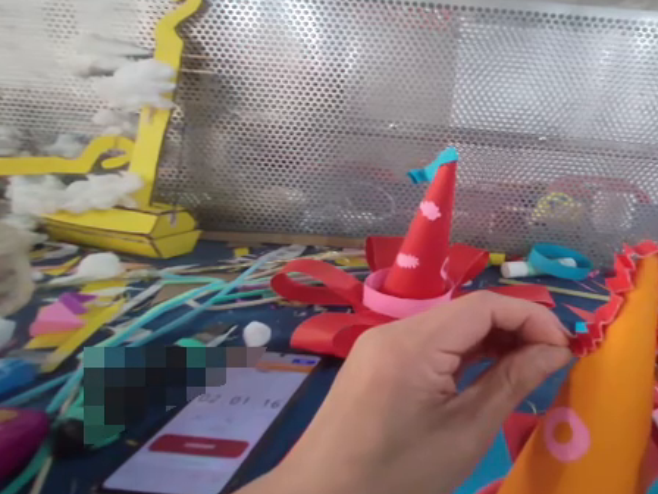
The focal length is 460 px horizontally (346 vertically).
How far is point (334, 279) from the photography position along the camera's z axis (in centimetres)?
60.3

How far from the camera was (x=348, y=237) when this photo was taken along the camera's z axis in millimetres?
777

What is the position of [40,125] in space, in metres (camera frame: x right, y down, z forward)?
(-0.402, -0.248, 0.847)

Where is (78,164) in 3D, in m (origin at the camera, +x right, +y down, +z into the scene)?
(-0.344, -0.169, 0.834)

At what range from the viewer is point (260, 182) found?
3.076 feet

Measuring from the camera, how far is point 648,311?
0.151m

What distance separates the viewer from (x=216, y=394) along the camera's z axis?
453mm

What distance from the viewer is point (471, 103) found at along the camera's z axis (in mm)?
620

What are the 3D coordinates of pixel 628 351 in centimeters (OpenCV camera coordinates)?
(10.9, 5.4, 15.7)

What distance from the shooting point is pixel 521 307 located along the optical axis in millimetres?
171

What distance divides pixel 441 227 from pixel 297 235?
351 millimetres

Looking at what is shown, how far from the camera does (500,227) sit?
0.753 meters

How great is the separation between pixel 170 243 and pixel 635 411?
26.97 inches

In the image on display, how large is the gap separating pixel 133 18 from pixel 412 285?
61.0 cm

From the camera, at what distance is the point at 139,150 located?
75.8cm
